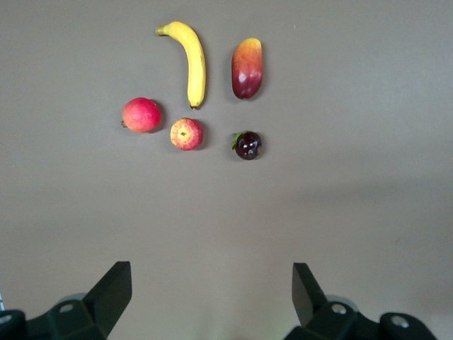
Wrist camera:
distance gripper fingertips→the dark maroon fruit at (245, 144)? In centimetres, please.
42.8cm.
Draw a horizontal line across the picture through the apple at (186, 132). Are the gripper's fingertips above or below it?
Below.
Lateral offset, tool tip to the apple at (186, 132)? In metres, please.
Left 0.078m.
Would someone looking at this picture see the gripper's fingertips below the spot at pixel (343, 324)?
No.
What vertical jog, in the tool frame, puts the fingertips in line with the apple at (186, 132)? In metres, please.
Up 0.110m.
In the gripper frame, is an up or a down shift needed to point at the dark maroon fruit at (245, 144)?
Up.
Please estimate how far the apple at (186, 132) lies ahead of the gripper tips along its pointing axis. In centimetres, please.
41.7cm.
